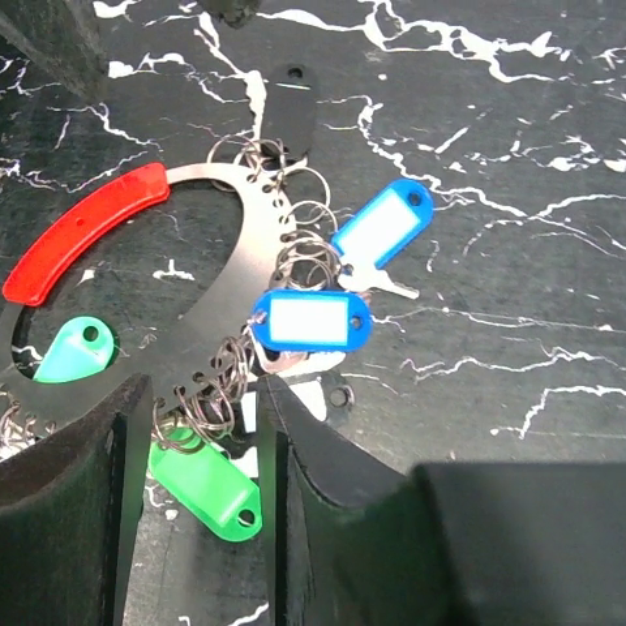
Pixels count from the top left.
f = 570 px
Query: Seen from the camera, does reaching the blue tag at (304, 320) from its left put the hand between the green key at (200, 476) and the blue tag at (304, 320)?
Result: Yes.
Query: Suppose the picture is shown in a mirror. Does the green key at (200, 476) then appear on the right?
Result: Yes.
